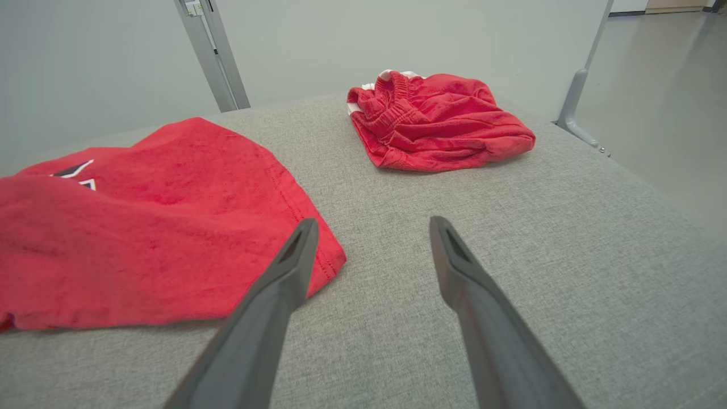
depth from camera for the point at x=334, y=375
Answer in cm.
It's about 14.4 cm away.

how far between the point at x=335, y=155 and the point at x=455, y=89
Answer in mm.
Roughly 154 mm in a straight line.

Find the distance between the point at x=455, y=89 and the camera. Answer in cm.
About 30.6 cm.

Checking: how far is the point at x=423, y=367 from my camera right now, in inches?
Its depth is about 5.7 in.

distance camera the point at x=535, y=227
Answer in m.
Approximately 0.205 m.

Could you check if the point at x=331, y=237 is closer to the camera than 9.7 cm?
no

